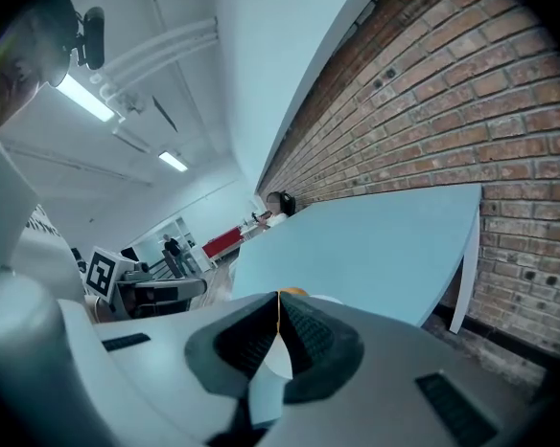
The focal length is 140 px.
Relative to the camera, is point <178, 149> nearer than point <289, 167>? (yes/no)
no
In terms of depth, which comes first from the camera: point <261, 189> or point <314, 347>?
The closer one is point <314, 347>.
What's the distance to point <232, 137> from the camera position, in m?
Estimated at 2.79m.
